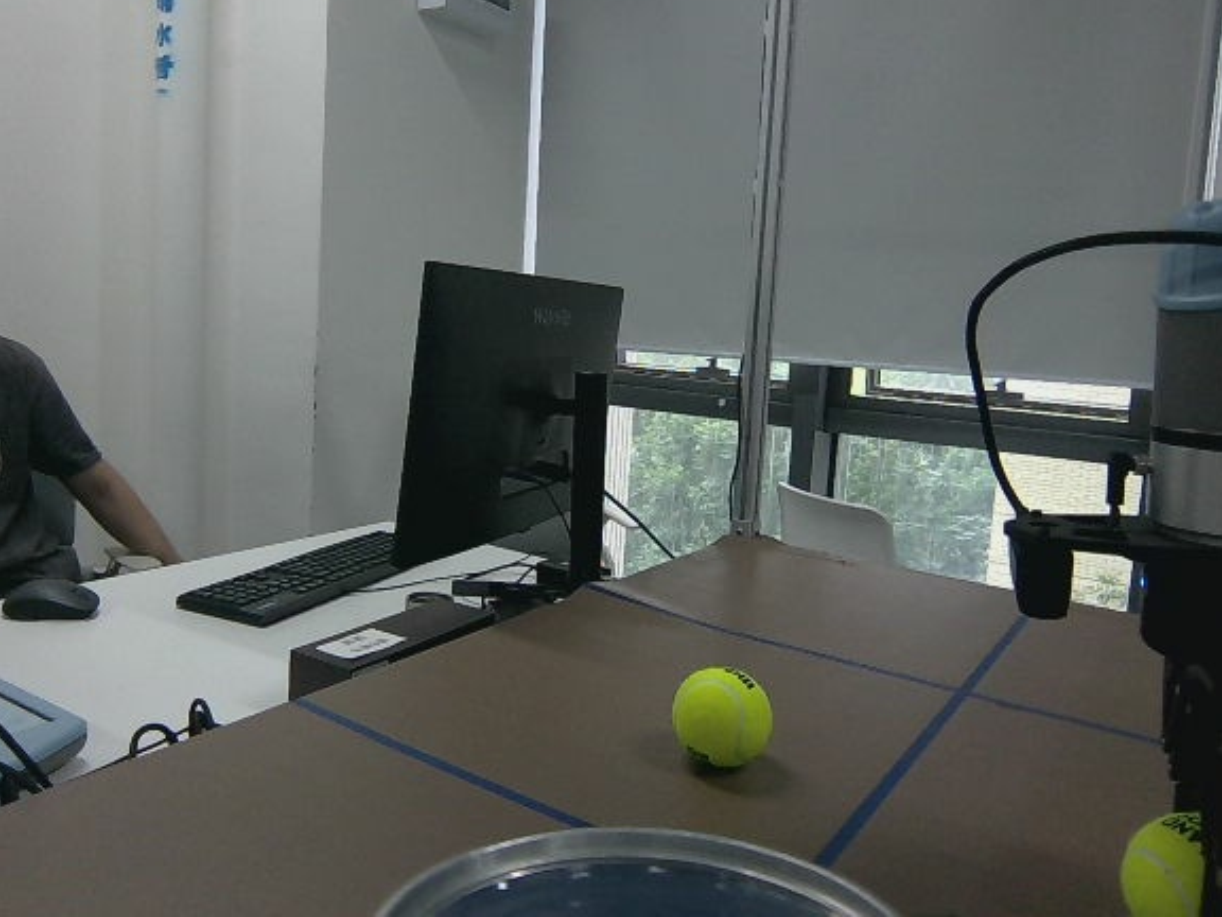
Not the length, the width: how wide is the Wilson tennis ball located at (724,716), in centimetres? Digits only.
6.6
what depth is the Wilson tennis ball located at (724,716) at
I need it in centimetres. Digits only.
66.0
